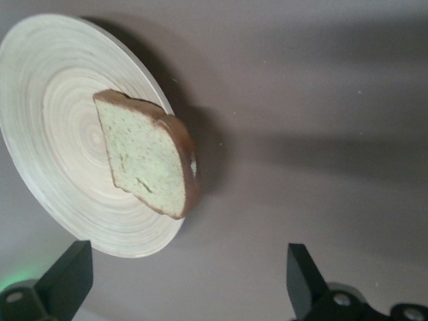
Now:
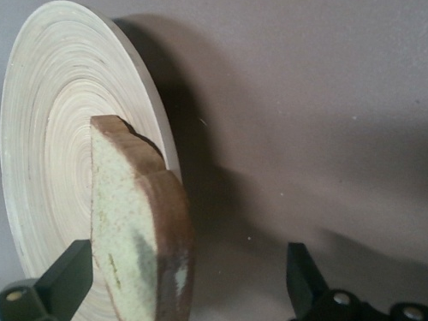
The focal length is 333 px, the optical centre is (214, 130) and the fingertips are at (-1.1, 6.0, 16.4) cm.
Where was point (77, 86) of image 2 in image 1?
[67, 74]
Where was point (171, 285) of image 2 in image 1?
[189, 171]
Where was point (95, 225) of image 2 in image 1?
[115, 166]
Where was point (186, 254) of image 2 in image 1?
[193, 154]
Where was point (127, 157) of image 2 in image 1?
[141, 112]
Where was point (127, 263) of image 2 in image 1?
[155, 174]
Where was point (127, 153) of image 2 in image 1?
[141, 110]
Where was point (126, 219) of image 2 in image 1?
[149, 149]
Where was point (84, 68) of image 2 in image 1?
[72, 59]
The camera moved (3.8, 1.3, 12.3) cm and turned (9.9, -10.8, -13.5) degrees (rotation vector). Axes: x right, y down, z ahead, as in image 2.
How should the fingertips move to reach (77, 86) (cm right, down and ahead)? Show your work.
Same point in image 1: (67, 74)
Lens distortion: small
Without the rotation = (67, 74) rotated by (-9.9, 10.8, 13.5) degrees = (148, 110)
Disparity in x = 148 − 77 = 71 px
Pixels from centre = 148 − 214 = -66 px
Depth = (focal length × move right − pixels from centre × move ahead) / disparity = (333 × 3.8 − (-66) × 12.3) / 71 = (1265.4 − (-811.8)) / 71 = 2077.2 / 71 = 29.3 cm
Right of the camera = (x − centre x) × depth / focal length = (77 − 214) × 29.3 / 333 = -12.1 cm
Down from the camera = (y − centre y) × depth / focal length = (86 − 130) × 29.3 / 333 = -3.9 cm
Offset = (right, down, depth) − fingertips = (-12.1, -3.9, 29.3) − (-1.1, 6.0, 16.4) = (-11.0, -9.9, 12.9) cm
Is that point where the fingertips would close? no
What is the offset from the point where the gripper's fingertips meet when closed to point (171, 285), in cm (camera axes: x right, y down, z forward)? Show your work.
Same point in image 1: (189, 171)
Lens distortion: small
Without the rotation = (189, 171) rotated by (-9.9, 10.8, 13.5) degrees = (236, 231)
Disparity in x = 236 − 171 = 65 px
Pixels from centre = 236 − 214 = 22 px
Depth = (focal length × move right − pixels from centre × move ahead) / disparity = (333 × 3.8 − 22 × 12.3) / 65 = (1265.4 − 270.6) / 65 = 994.8 / 65 = 15.3 cm
Right of the camera = (x − centre x) × depth / focal length = (171 − 214) × 15.3 / 333 = -2.0 cm
Down from the camera = (y − centre y) × depth / focal length = (285 − 130) × 15.3 / 333 = 7.1 cm
Offset = (right, down, depth) − fingertips = (-2.0, 7.1, 15.3) − (-1.1, 6.0, 16.4) = (-0.9, 1.1, -1.1) cm
Is that point where the fingertips would close? maybe
